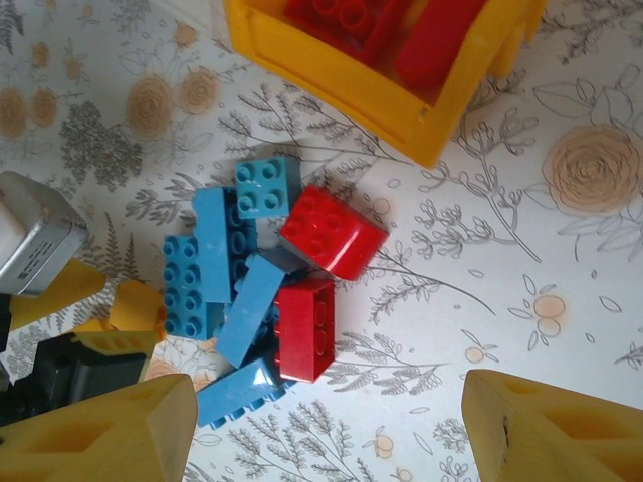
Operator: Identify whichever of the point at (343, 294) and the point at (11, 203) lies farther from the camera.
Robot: The point at (343, 294).
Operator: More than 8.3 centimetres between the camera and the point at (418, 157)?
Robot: Yes.
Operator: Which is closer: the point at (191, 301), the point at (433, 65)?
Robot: The point at (433, 65).
